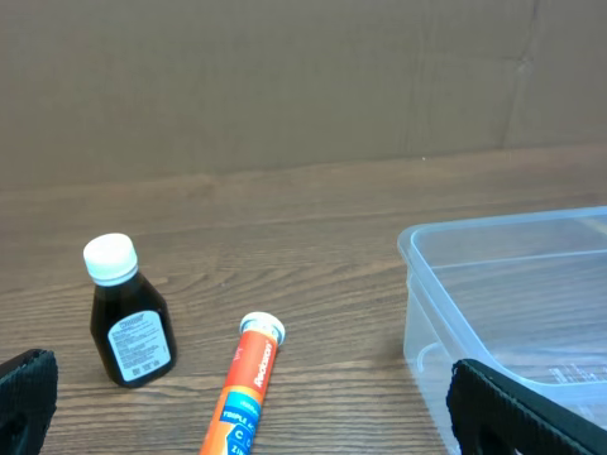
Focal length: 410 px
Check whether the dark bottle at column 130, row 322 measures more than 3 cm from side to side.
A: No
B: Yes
B
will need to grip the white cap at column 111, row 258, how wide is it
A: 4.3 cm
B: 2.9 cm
B
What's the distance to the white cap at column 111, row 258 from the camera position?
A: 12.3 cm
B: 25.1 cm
B
